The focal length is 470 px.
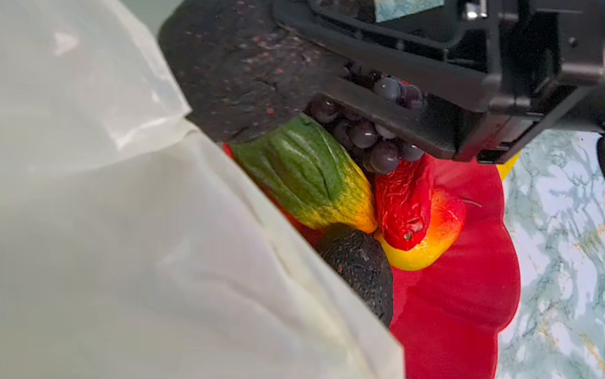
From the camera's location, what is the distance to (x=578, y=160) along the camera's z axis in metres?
0.574

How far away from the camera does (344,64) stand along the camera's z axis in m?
0.169

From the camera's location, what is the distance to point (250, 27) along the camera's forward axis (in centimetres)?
15.7

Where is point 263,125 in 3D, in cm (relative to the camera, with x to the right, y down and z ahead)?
(-1.2, -2.2, 16.7)

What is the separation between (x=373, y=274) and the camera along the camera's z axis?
11.15 inches

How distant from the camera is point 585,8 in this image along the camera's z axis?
0.389 ft

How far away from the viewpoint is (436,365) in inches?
12.46

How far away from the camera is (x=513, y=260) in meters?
0.360

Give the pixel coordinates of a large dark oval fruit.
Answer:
[229,51]

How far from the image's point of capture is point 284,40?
15.9cm

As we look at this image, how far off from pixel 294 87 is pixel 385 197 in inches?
6.00

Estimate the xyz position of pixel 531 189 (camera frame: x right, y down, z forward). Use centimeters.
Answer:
(26.0, 0.0, 49.6)
